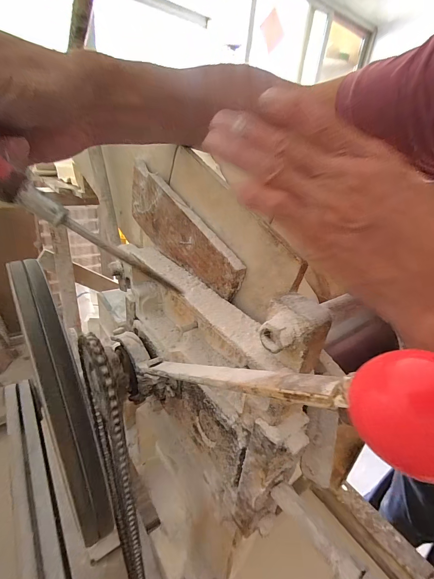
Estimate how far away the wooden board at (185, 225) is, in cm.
32.8
